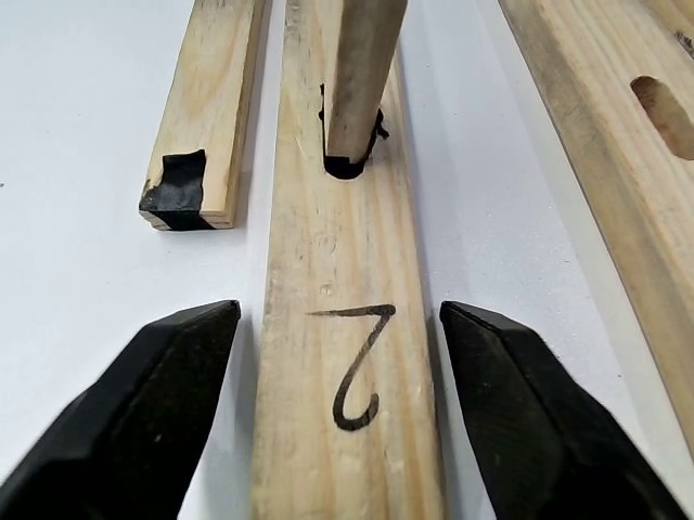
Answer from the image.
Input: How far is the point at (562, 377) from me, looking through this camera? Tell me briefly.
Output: The camera is separated from the point at (562, 377) by 5.9 cm.
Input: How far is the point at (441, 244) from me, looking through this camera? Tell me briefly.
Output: The camera is separated from the point at (441, 244) by 11.5 cm.
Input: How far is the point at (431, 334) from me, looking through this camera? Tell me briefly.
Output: The camera is separated from the point at (431, 334) by 9.7 cm.
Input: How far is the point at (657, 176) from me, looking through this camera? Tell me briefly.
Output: The camera is separated from the point at (657, 176) by 10.3 cm.
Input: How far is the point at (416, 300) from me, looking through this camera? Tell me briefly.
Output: The camera is separated from the point at (416, 300) by 8.7 cm.
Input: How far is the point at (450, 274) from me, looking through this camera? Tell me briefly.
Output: The camera is separated from the point at (450, 274) by 11.1 cm.
